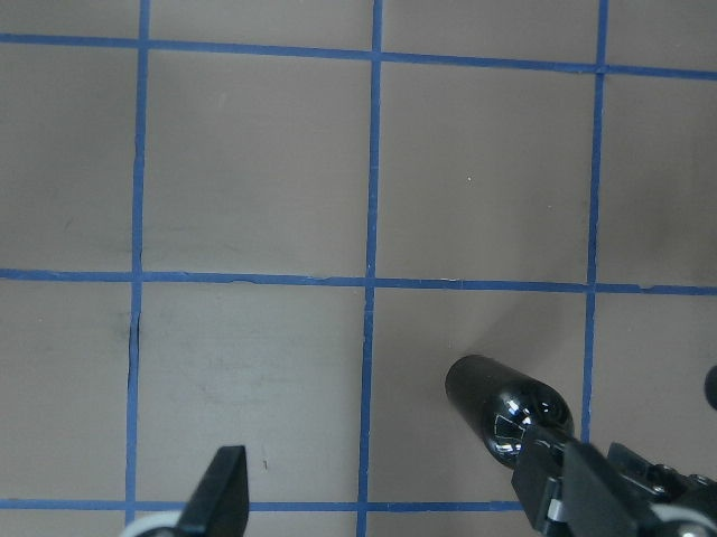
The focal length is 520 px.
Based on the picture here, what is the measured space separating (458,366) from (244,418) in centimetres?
22.9

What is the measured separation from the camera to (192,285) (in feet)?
1.759

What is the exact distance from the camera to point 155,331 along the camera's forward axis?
0.534m

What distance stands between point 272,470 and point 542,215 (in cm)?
39.5

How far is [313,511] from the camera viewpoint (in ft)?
1.790

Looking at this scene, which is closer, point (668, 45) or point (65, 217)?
point (65, 217)

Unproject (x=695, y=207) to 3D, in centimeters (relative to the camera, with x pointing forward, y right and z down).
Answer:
(56.8, 36.5, -6.6)

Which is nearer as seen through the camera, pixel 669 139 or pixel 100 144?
pixel 100 144

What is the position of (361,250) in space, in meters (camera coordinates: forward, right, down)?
(0.547, -0.002, -0.018)

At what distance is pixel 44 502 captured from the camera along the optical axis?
528 mm

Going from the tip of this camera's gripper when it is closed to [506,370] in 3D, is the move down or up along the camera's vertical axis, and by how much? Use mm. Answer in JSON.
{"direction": "down", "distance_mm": 33}

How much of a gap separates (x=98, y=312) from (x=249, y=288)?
6.11 inches

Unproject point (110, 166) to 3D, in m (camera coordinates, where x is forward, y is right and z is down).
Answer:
(0.530, -0.259, -0.104)

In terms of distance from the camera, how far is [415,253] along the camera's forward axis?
1.805ft

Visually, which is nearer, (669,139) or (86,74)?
(86,74)

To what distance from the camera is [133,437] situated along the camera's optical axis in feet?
1.751

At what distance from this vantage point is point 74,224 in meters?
0.528

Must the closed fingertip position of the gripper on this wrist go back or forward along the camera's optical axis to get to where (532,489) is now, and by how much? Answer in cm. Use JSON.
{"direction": "forward", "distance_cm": 10.2}

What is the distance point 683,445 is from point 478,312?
27.5 cm

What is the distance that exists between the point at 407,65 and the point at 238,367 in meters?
0.364

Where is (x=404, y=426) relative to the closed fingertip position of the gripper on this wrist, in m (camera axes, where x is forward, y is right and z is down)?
(0.390, 0.032, 0.111)

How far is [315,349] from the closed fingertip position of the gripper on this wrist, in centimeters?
39.0

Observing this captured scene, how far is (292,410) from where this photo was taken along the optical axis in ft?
1.783

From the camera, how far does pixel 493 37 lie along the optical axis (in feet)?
1.812

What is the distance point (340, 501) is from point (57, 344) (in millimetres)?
334
